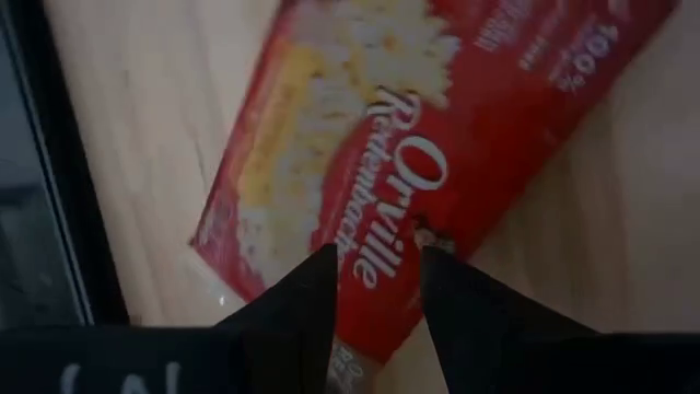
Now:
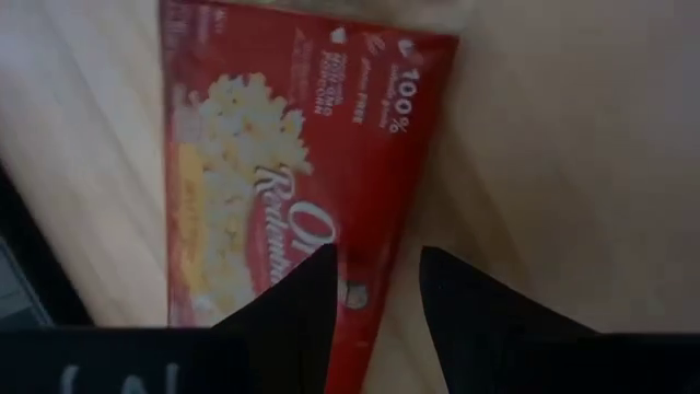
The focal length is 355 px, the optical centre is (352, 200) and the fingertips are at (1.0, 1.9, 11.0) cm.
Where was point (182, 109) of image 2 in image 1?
[309, 5]
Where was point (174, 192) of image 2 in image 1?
[264, 91]
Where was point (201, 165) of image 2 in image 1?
[312, 70]
